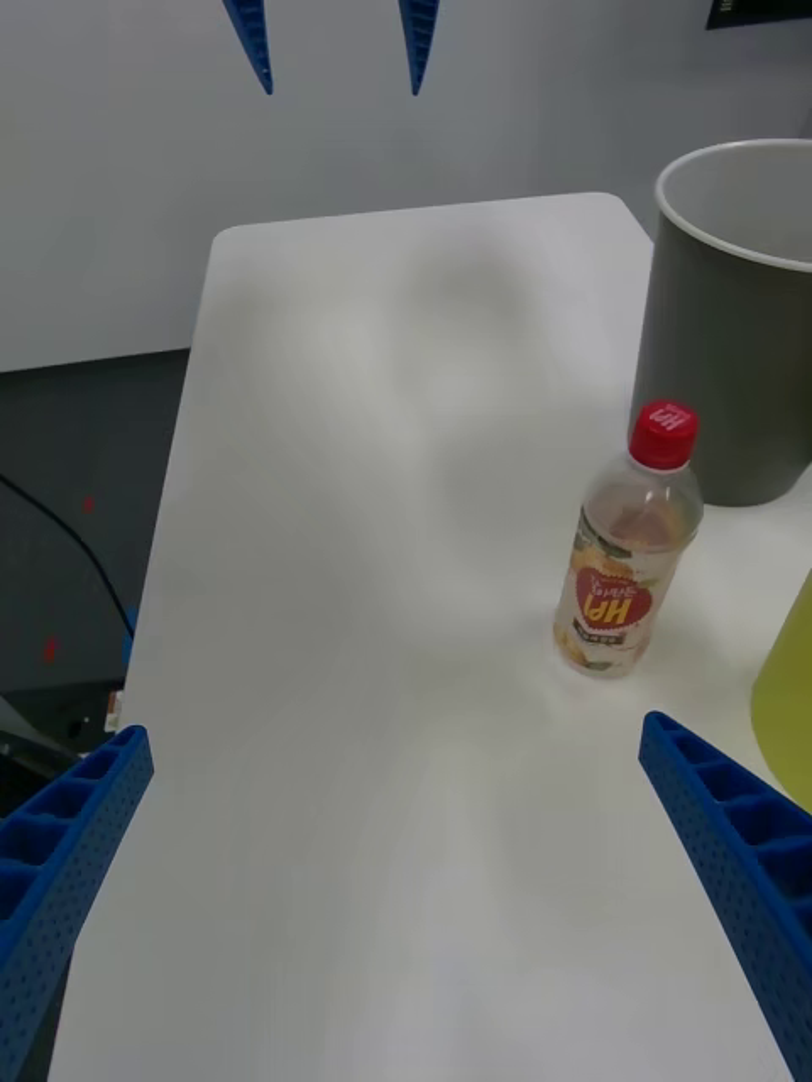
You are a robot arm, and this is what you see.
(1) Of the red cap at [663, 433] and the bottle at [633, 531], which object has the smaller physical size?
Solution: The red cap
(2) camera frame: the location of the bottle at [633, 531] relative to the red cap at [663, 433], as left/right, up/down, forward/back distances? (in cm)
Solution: 0.3 cm left, 4.8 cm down, 3.4 cm forward
